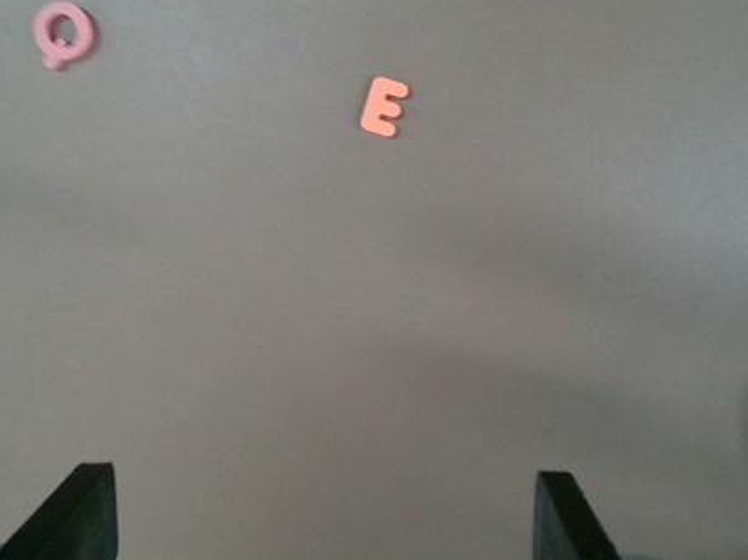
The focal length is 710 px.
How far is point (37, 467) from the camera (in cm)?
44.8
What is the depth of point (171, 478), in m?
0.449
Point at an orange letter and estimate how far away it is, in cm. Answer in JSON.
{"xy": [385, 89], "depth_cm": 40.7}
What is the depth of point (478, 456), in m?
0.445
